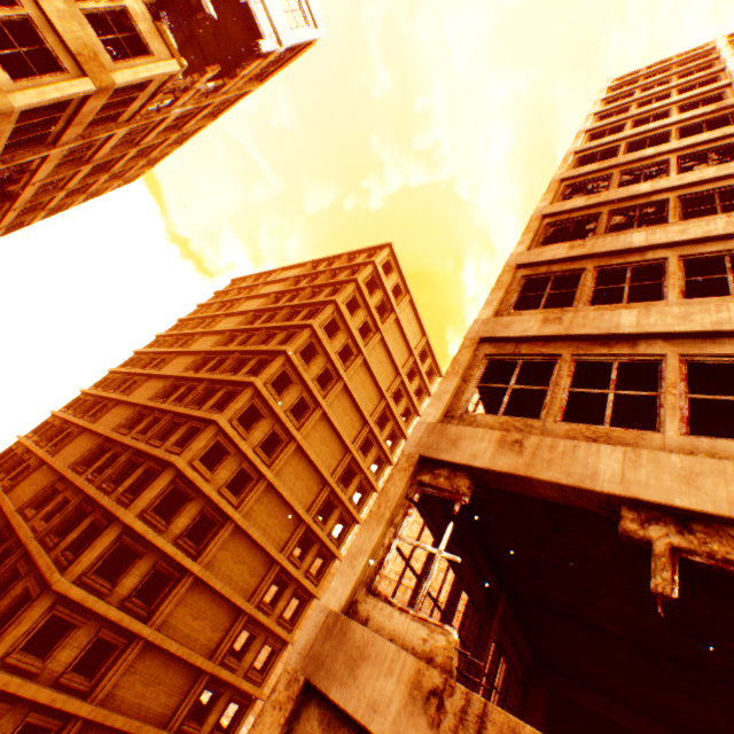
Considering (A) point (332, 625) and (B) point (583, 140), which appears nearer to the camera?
(A) point (332, 625)

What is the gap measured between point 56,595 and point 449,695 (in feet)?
62.1

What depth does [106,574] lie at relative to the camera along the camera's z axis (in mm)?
21875

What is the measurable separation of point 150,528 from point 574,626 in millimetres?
17725

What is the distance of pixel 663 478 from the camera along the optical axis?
4004mm

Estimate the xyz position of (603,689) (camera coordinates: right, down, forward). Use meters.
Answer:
(6.11, 8.33, 9.47)

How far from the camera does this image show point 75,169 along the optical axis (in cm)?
1852

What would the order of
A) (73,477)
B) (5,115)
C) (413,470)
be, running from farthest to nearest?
(73,477)
(5,115)
(413,470)

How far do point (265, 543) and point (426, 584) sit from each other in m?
21.2

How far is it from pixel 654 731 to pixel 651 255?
11.4 metres

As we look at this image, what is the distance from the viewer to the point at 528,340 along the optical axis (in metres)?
6.88

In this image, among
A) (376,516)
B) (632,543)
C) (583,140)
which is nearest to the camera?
(632,543)

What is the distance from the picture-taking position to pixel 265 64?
17672mm

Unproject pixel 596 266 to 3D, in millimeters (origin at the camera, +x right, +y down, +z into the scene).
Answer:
(4951, -2161, 7902)

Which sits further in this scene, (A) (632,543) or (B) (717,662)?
(B) (717,662)

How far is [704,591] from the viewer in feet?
15.9

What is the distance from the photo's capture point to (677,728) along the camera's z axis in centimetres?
872

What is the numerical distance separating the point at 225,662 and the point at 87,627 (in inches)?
339

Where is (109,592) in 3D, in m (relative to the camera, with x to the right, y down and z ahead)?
(-11.53, 10.09, 16.44)

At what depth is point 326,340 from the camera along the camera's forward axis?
1049 inches

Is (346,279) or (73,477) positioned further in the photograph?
(346,279)

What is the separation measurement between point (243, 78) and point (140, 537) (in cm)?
2288

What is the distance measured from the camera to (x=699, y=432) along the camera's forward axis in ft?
22.0
